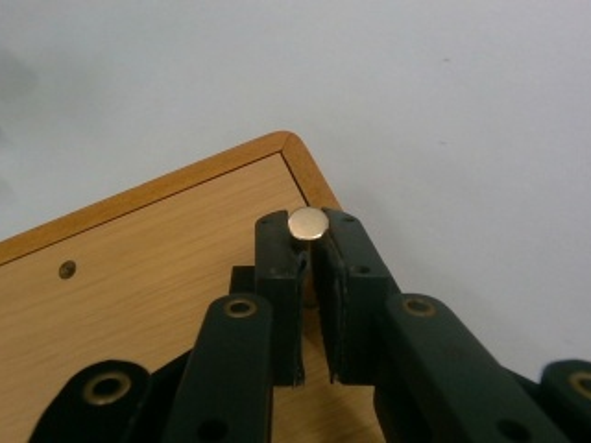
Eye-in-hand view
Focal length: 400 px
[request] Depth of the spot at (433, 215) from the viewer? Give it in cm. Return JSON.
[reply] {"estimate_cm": 17.6}
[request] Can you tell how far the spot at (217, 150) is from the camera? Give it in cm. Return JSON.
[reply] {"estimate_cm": 20.4}
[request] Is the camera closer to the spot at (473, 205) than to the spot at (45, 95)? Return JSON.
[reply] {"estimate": true}
